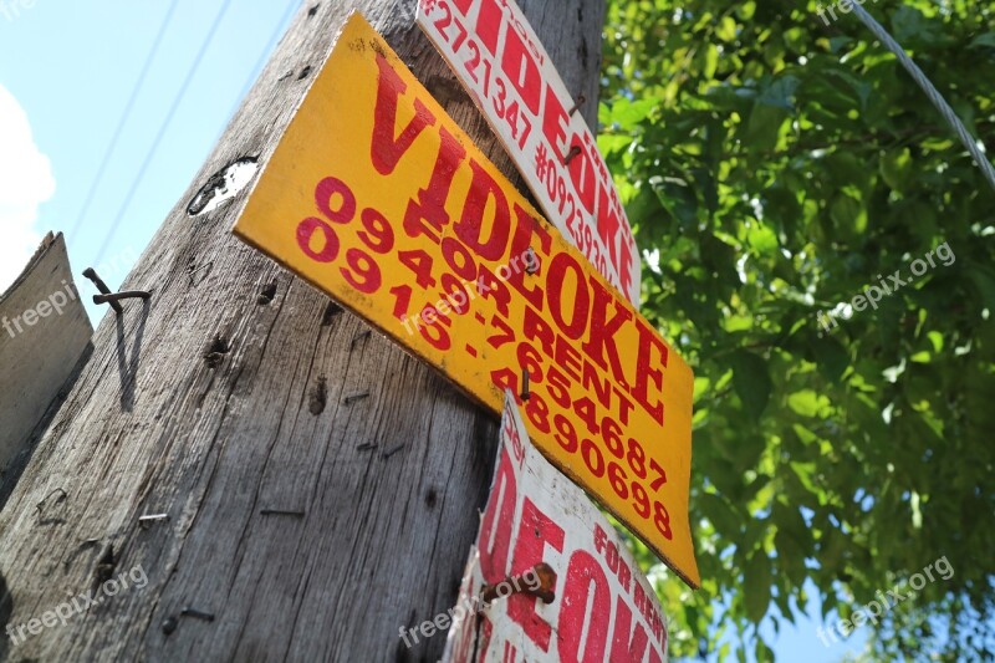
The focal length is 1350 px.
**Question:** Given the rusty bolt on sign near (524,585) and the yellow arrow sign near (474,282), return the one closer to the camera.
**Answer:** The rusty bolt on sign

